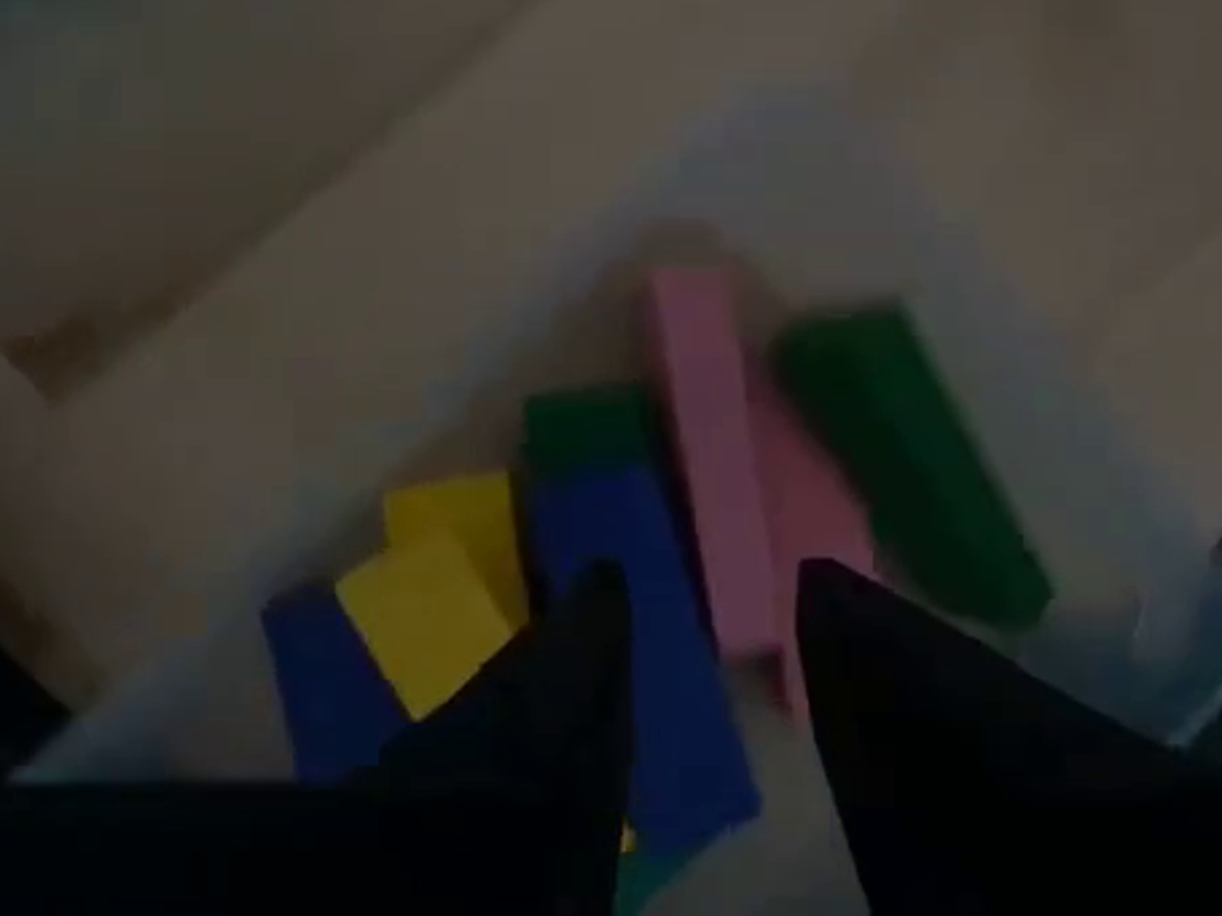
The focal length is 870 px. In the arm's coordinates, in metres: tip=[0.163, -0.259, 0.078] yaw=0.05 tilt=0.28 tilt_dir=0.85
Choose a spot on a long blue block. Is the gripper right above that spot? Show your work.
Long blue block: pixel (597, 511)
Where the gripper would land: (644, 503)
Error right in the picture: about -0.009 m
Error up in the picture: about -0.002 m
Picture right, in the arm's axes = (cos(yaw), sin(yaw)) = (cos(0.05), sin(0.05)) = (0.999, 0.050)
Picture up, in the arm's axes = (-sin(yaw), cos(yaw)) = (-0.050, 0.999)
Move = error right * picture right + error up * picture up = -0.009 * (0.999, 0.050) + (-0.002) * (-0.050, 0.999) = (-0.009, -0.002) m
Target = tip + move = (0.163, -0.259) + (-0.009, -0.002) = (0.154, -0.261) m
Distance to move = sqrt((-0.009)^2 + (-0.002)^2) = 0.009 m
Lined up (within 0.02 m)? 0.009 < 0.02, so yes
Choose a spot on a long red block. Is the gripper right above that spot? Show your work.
Long red block: pixel (694, 342)
Where the gripper would land: (644, 503)
Error right in the picture: about 0.011 m
Error up in the picture: about 0.028 m
Picture right, in the arm's axes = (cos(yaw), sin(yaw)) = (cos(0.05), sin(0.05)) = (0.999, 0.050)
Picture up, in the arm's axes = (-sin(yaw), cos(yaw)) = (-0.050, 0.999)
Move = error right * picture right + error up * picture up = 0.011 * (0.999, 0.050) + 0.028 * (-0.050, 0.999) = (0.010, 0.029) m
Target = tip + move = (0.163, -0.259) + (0.010, 0.029) = (0.173, -0.230) m
Distance to move = sqrt(0.010^2 + 0.029^2) = 0.031 m
Lined up (within 0.02 m)? 0.031 >= 0.02, so no
